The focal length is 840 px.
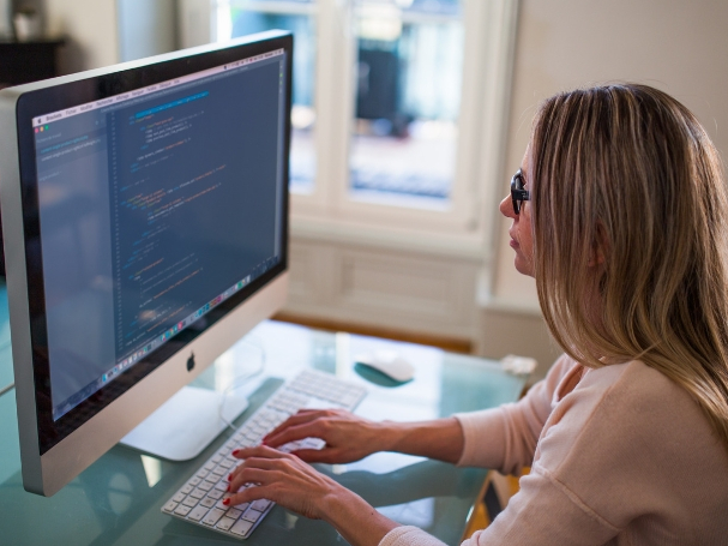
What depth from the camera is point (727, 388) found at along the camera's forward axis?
0.88 m

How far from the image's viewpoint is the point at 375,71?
10.0 feet

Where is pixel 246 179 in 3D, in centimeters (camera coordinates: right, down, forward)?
(-17, -14, 125)

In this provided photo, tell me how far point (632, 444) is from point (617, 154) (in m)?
0.30

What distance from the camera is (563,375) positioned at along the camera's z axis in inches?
46.8

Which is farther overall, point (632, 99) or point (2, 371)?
point (2, 371)

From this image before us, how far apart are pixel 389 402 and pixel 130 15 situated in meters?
2.06

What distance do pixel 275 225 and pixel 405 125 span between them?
1.85 metres

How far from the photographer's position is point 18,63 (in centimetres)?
288

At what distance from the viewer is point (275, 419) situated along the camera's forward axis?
4.14ft

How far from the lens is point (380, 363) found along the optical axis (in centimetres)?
145

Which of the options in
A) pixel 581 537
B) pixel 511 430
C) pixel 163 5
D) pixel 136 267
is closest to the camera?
pixel 581 537

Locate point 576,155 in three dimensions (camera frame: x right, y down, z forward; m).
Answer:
(0.23, -0.13, 0.88)

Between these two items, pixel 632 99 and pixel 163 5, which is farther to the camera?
pixel 163 5

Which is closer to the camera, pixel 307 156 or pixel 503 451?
pixel 503 451

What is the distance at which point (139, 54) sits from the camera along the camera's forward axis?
2.99 m

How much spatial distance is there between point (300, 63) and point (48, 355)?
2.36m

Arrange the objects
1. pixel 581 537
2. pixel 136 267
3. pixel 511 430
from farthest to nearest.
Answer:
pixel 511 430, pixel 136 267, pixel 581 537

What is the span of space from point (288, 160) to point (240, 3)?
1878mm

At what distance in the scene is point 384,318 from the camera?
3188 millimetres

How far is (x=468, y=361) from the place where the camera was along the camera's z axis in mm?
1528

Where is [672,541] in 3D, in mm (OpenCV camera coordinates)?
(330, 288, 876)

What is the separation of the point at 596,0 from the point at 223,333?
1.59 m
